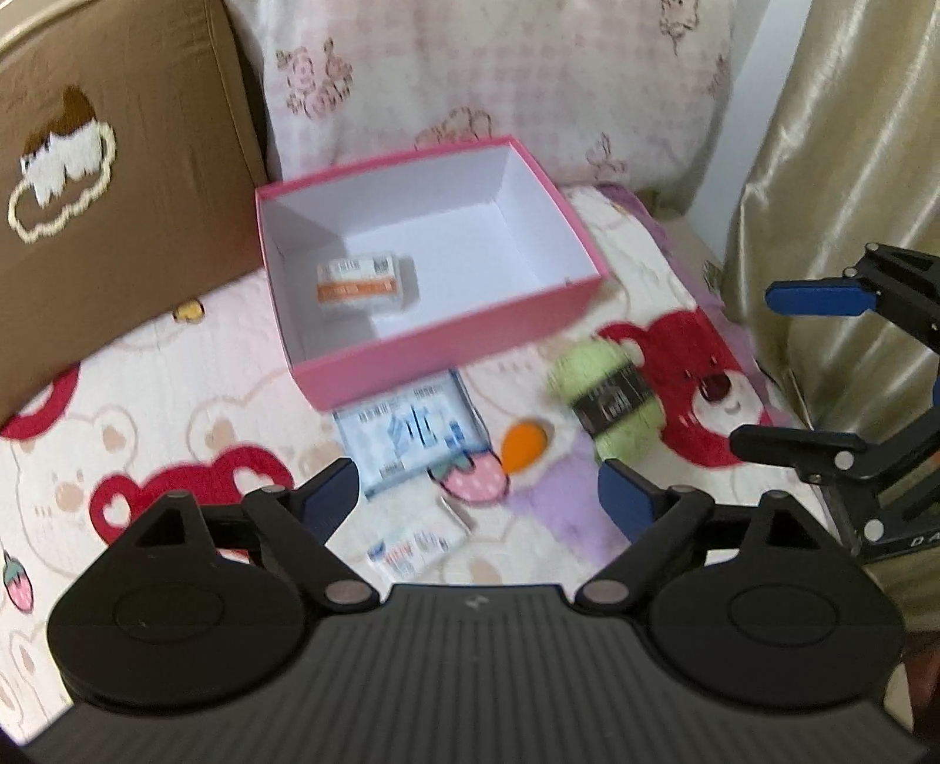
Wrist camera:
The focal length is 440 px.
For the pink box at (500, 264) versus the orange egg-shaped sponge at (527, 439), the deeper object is the pink box.
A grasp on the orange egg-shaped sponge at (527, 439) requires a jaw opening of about 0.047 metres.
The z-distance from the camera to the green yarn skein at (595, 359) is 0.388 metres.
